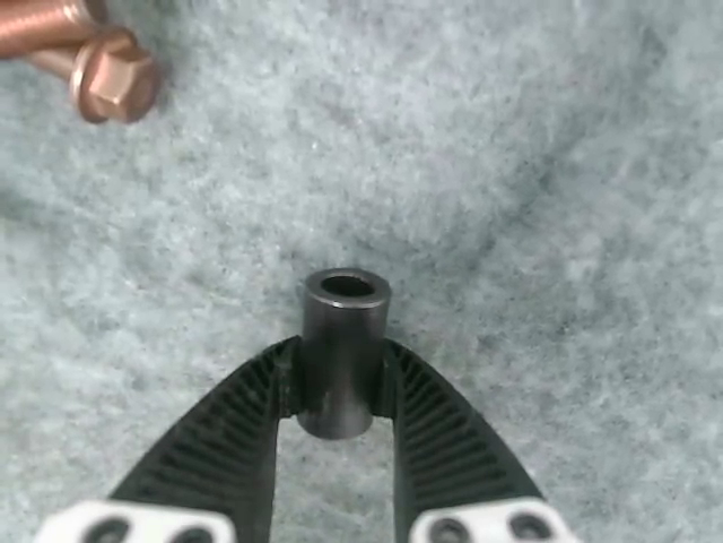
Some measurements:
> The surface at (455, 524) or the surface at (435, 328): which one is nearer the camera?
The surface at (455, 524) sits closer.
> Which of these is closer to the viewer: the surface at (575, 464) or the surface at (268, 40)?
The surface at (268, 40), I think.
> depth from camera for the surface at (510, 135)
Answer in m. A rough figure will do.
0.12 metres from the camera.
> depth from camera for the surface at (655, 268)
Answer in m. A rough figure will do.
It's 0.13 metres away.
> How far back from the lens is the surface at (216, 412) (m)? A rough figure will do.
The camera is 0.10 metres from the surface at (216, 412).
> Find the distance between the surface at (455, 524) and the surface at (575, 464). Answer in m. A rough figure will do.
Best guess: 0.08 metres.
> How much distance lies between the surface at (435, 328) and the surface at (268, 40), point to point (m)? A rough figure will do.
It comes to 0.08 metres.
